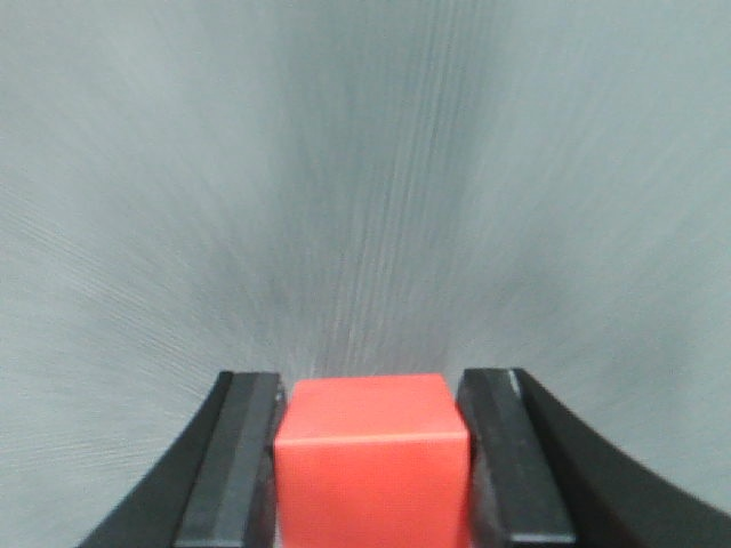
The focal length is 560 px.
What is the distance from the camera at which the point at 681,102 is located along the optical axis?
0.520 feet

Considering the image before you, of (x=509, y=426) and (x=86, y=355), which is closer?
(x=509, y=426)

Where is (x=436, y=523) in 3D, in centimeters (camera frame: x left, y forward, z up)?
(-1.2, 9.7, -4.6)

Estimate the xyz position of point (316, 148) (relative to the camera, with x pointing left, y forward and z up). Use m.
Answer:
(0.014, 0.162, 0.031)

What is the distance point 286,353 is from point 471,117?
3.41 inches

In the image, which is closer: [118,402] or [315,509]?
[315,509]

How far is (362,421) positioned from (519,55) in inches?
4.44

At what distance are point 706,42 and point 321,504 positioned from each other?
15.6 centimetres

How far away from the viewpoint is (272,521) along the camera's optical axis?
9.1 cm

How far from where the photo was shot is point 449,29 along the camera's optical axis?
159 millimetres

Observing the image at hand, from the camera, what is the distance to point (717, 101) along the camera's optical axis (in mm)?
158

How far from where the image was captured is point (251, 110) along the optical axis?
0.162 metres

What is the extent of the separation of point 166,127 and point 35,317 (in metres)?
0.068

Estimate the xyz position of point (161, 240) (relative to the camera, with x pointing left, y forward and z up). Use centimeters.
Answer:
(5.9, 16.5, 0.4)

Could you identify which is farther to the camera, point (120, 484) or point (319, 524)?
point (120, 484)

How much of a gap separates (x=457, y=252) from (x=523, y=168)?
3.0 cm

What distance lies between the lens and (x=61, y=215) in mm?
165

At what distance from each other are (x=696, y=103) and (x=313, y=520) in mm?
147

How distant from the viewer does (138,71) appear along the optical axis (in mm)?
163

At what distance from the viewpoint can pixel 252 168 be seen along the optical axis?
6.42 inches

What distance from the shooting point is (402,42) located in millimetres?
160
